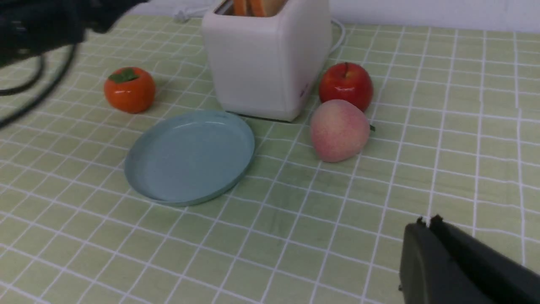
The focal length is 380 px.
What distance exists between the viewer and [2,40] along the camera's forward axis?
1.012ft

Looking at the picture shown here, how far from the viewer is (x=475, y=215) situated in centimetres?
43.7

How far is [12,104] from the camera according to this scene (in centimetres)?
76.7

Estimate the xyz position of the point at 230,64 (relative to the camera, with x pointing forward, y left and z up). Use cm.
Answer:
(52.7, 6.5, 13.0)

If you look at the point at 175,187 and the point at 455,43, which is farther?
the point at 455,43

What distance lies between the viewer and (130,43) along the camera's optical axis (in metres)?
0.893

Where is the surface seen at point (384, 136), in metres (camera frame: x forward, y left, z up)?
(0.550, -0.153, 0.033)

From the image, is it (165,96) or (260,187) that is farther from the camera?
(165,96)

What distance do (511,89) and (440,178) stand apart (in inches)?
8.48

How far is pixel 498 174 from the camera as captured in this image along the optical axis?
18.57 inches

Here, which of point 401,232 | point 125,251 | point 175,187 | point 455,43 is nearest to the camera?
point 401,232

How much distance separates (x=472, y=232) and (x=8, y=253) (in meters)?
0.578

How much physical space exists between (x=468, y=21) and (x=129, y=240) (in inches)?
27.36

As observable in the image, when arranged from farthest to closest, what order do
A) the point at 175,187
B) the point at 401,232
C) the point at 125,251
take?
the point at 175,187 > the point at 125,251 > the point at 401,232

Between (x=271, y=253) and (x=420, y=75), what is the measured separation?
1.295 feet

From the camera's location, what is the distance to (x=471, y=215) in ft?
1.435

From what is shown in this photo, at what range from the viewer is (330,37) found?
66.0cm

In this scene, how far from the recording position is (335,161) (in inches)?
20.38

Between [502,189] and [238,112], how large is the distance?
37.1 cm

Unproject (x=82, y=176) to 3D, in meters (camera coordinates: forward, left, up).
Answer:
(0.590, 0.299, -0.026)

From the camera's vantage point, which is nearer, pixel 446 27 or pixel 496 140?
pixel 496 140

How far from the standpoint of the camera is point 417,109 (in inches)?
22.70
